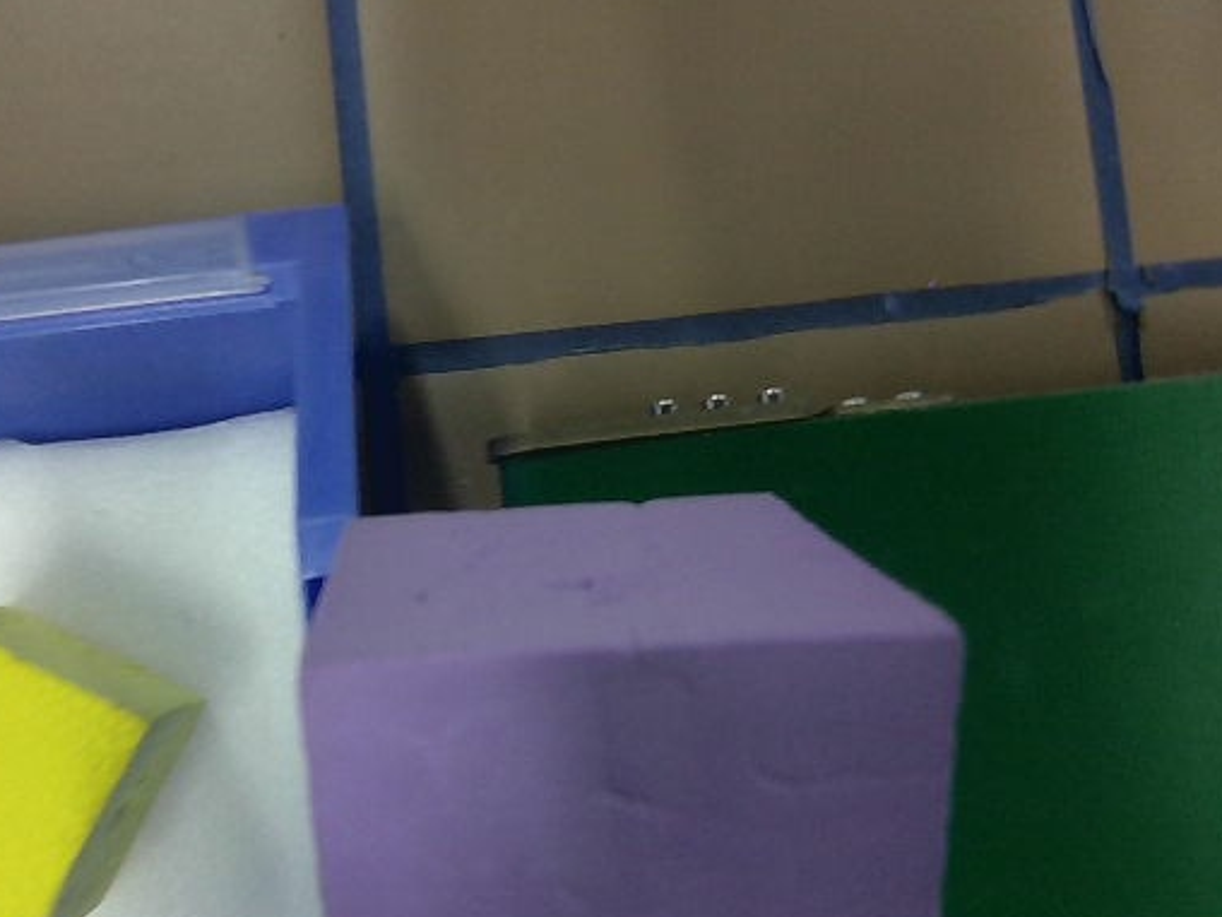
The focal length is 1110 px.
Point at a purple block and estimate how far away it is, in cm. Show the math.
Location: (631, 747)
Endpoints: (313, 801), (946, 801)
Apparent size = 946 - 313 = 633 px
Actual size ~ 5.6 cm
Depth = focal length * actual size / apparent size = 1110 * 5.6 / 633 = 9.8 cm
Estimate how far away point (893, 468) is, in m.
0.28
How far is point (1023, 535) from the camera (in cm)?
28.1
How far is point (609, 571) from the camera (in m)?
0.11
